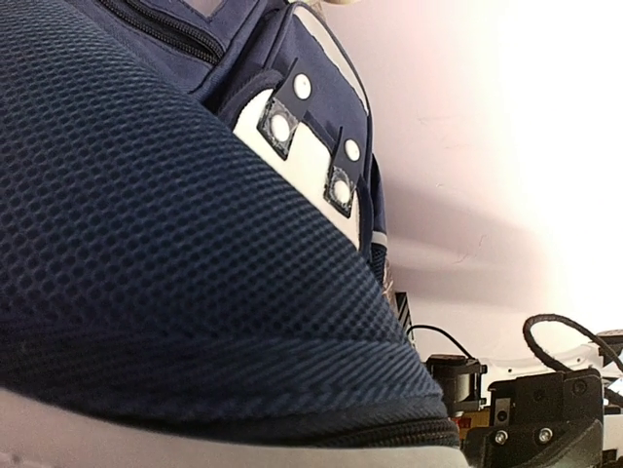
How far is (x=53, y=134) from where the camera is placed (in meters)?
0.062

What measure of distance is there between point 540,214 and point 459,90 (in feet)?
0.857

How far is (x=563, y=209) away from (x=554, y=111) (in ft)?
0.562

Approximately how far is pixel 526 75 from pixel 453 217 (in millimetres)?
293

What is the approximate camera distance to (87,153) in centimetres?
6.4

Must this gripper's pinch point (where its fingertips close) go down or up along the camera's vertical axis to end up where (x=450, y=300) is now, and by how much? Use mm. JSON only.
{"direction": "down", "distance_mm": 78}

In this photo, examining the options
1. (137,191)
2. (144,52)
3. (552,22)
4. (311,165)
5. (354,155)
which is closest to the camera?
(137,191)

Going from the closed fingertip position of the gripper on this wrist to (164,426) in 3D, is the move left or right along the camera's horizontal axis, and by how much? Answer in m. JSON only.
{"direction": "left", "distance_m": 0.028}

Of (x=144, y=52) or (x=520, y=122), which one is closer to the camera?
(x=144, y=52)

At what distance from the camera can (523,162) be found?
48.1 centimetres

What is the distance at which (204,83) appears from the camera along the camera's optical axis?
0.415ft

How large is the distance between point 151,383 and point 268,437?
2.4cm

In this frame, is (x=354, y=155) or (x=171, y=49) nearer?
(x=171, y=49)

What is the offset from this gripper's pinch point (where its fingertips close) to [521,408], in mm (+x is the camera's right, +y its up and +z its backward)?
(109, -34, -37)

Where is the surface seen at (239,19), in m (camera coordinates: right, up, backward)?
(-0.034, 0.116, -0.153)

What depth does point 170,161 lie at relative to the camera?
0.074 meters

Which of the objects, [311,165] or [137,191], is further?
[311,165]

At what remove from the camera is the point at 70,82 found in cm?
6.5

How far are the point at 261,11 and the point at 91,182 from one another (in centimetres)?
16.6

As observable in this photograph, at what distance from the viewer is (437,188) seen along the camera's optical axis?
1.863 feet

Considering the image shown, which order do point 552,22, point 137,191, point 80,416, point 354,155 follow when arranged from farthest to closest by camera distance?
1. point 552,22
2. point 354,155
3. point 137,191
4. point 80,416

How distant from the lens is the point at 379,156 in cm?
59.7

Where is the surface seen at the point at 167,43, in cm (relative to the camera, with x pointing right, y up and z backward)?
(-5.8, 8.3, -12.0)

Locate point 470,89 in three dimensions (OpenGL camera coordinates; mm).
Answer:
(287, 249, -485)

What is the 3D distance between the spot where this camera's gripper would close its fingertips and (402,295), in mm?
603

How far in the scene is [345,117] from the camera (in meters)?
0.219

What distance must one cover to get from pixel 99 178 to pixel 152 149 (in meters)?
0.015
